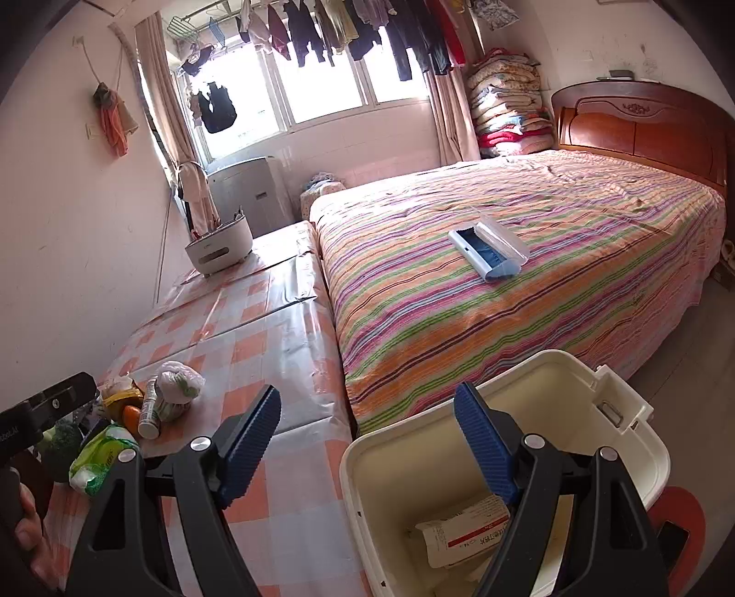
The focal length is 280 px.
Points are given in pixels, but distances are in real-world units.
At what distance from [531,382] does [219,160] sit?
9.533 feet

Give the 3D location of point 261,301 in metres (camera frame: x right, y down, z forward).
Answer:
(-0.192, -0.019, 0.486)

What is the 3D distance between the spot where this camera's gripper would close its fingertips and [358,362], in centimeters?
19.3

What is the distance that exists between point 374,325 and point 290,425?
0.159 metres

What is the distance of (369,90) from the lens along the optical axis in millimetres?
2100

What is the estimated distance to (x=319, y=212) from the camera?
1130 millimetres

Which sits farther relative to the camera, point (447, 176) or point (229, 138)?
point (229, 138)

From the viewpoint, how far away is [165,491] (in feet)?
0.180

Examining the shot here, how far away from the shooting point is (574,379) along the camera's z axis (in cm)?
19.2

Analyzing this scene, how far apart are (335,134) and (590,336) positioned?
2.667 meters

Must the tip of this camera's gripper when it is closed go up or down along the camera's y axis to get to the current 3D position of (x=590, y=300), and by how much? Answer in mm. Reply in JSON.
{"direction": "up", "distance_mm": 54}

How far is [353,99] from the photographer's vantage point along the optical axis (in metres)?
2.140

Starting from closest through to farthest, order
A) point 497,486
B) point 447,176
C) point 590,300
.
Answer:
point 497,486, point 590,300, point 447,176

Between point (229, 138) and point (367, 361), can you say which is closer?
point (367, 361)

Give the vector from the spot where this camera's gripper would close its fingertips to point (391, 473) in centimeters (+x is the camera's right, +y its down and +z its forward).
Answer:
(1.9, 9.8, 8.0)

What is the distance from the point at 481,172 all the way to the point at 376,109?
1.853 metres

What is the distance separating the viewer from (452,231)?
432 millimetres

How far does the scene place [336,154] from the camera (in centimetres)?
236.7

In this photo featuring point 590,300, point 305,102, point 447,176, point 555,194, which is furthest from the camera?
point 305,102

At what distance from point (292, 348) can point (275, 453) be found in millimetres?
148

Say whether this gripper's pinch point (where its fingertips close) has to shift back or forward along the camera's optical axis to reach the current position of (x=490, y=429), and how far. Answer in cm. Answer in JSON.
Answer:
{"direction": "back", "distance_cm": 4.9}

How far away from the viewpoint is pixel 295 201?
7.992ft

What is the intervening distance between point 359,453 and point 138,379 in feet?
1.481

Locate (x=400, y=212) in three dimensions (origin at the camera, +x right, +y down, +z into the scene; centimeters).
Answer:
(8.6, -26.2, 70.7)

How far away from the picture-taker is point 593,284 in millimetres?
303

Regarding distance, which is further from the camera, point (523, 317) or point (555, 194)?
point (555, 194)

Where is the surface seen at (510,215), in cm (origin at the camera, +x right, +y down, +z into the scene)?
(30.0, -20.5, 51.6)
